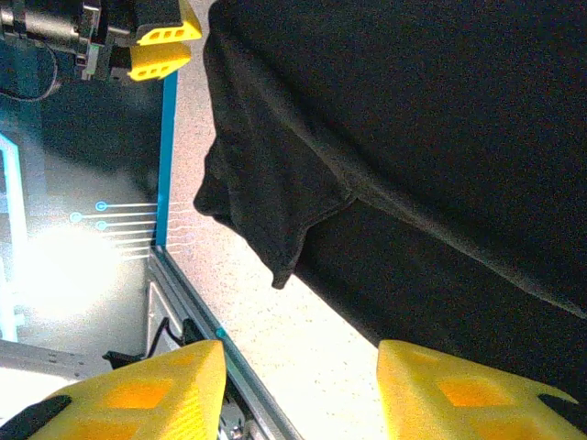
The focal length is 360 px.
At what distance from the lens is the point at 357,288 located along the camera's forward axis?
0.257 metres

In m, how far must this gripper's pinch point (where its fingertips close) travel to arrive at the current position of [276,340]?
0.283

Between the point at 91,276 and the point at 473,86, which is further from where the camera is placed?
the point at 91,276

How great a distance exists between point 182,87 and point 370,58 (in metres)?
0.355

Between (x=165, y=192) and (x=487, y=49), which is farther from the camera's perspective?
(x=165, y=192)

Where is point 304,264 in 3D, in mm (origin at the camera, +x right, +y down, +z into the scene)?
(8, 34, 302)

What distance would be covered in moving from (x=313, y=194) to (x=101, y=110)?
45.5 cm

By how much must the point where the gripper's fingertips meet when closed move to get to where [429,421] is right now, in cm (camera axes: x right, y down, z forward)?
(2.1, -0.2, -3.4)

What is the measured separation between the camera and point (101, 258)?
25.96 inches

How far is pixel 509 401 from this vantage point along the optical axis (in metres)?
0.061

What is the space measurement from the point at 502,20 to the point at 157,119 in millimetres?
567

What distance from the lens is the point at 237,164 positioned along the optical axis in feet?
1.233

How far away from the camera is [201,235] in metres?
0.494

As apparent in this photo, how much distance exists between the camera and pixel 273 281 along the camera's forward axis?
336mm

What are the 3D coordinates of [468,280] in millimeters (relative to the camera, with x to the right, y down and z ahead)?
(94, 31, 193)

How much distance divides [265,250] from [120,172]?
1.336 feet

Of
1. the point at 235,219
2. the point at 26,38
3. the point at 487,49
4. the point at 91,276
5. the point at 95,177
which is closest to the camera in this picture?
the point at 487,49

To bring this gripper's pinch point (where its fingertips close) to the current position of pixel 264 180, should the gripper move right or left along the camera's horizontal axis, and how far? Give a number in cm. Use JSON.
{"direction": "left", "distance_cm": 3.0}

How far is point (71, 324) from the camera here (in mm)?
676

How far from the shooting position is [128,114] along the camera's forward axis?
590 millimetres

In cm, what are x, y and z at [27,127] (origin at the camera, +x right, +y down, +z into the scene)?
(-39.2, -14.0, 52.0)

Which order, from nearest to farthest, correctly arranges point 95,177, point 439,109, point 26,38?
point 439,109 < point 26,38 < point 95,177

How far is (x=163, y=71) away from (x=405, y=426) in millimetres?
359

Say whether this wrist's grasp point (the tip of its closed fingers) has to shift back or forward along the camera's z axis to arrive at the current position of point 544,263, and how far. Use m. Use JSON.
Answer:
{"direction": "forward", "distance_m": 0.070}

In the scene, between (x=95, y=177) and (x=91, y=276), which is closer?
(x=95, y=177)

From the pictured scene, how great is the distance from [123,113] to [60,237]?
23.8cm

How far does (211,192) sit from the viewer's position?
42.4 centimetres
